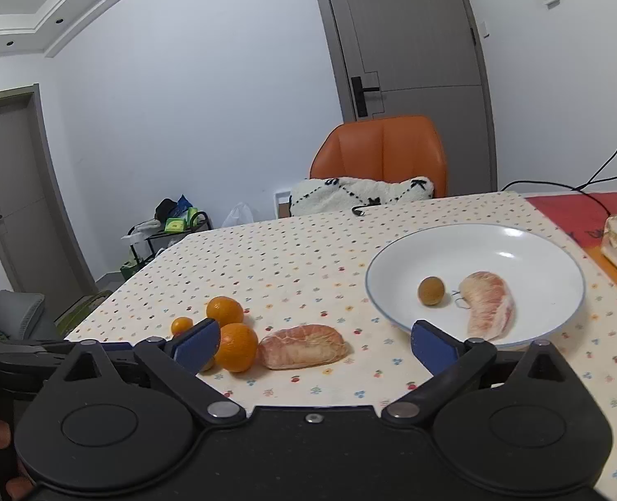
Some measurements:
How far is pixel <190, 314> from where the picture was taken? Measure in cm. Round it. Approx. 35 cm
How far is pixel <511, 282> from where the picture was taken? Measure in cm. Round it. Approx. 25 cm
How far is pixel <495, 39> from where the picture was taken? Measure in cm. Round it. Approx. 105 cm
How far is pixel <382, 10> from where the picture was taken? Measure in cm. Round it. Approx. 127 cm
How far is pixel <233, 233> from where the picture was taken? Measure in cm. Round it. Approx. 60 cm
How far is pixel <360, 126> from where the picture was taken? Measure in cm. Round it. Approx. 100 cm
